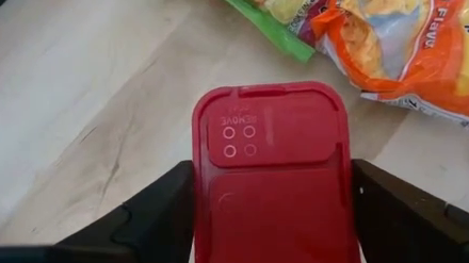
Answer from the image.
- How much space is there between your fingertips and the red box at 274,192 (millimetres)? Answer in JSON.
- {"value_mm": 12}
